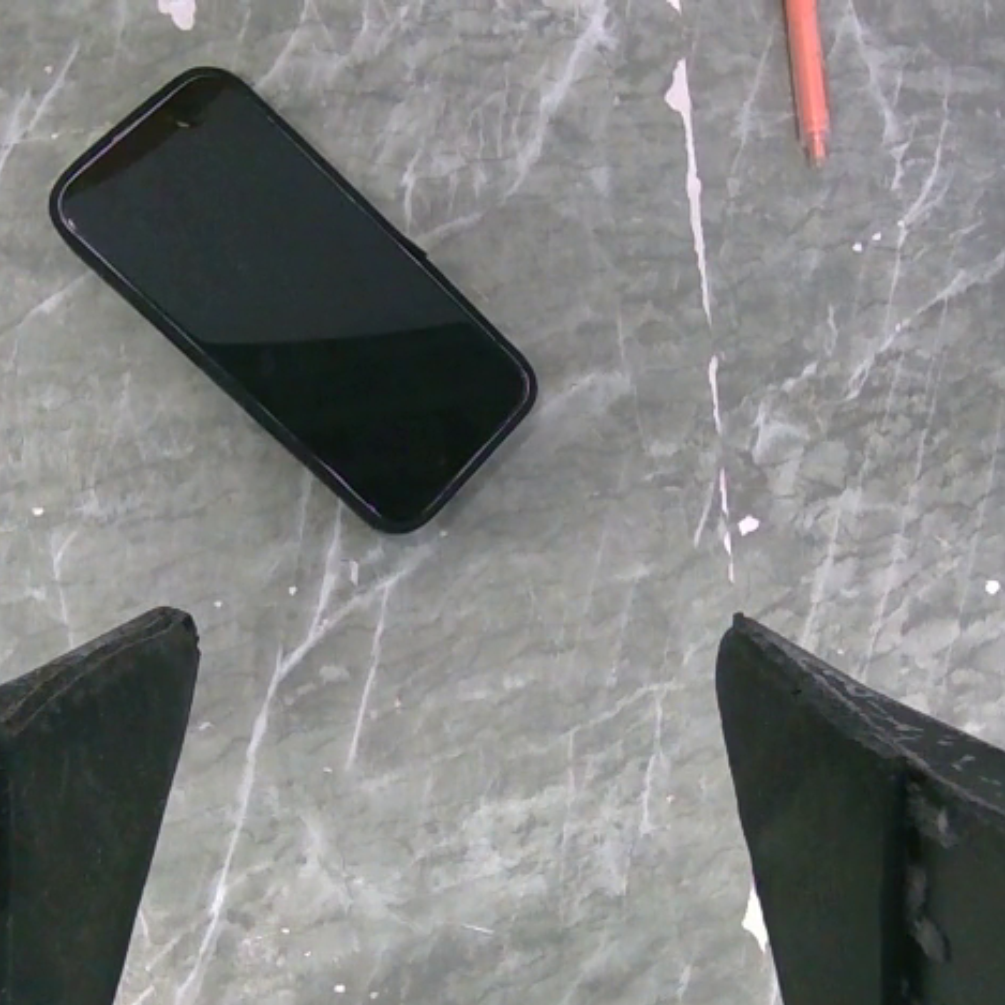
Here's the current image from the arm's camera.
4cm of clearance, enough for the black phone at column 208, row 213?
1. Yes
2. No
2
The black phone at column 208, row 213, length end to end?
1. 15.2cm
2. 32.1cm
1
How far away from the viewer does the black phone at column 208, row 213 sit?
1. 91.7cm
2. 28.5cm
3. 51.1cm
2
